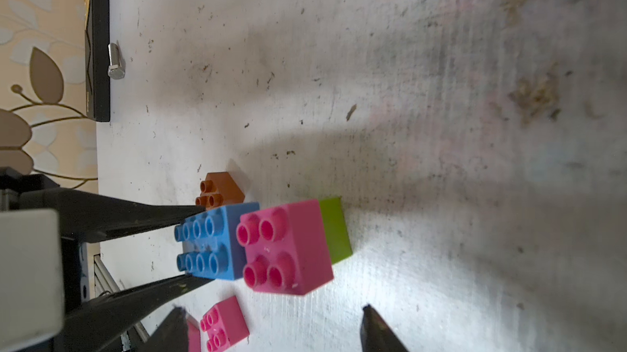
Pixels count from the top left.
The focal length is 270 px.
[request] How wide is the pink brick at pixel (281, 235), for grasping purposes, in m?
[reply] About 0.036 metres
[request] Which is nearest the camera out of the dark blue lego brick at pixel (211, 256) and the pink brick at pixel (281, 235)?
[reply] The pink brick
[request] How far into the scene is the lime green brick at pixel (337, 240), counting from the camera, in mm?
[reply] About 141 millimetres
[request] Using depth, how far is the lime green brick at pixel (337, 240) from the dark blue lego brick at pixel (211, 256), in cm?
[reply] About 6.8 centimetres
